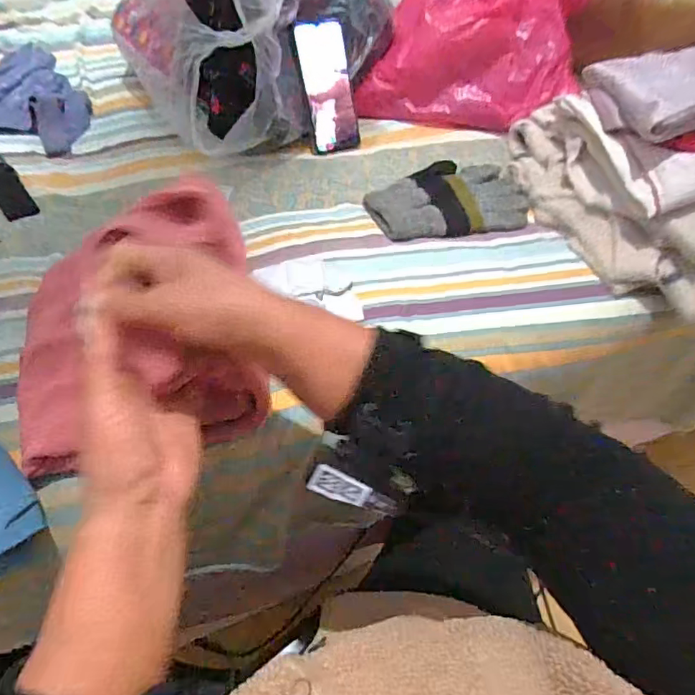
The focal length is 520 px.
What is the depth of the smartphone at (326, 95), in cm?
72.1
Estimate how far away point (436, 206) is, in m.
0.628
